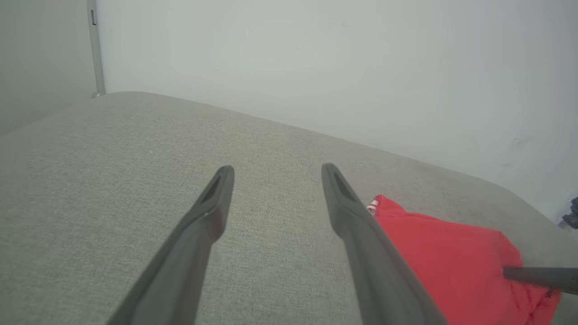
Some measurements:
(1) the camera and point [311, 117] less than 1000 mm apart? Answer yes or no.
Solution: yes
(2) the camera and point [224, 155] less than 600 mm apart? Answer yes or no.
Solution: yes
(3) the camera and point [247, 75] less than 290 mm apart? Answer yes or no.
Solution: no
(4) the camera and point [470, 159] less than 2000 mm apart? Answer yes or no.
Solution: yes
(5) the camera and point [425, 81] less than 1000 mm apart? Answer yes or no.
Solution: yes
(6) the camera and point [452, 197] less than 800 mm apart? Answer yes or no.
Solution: yes
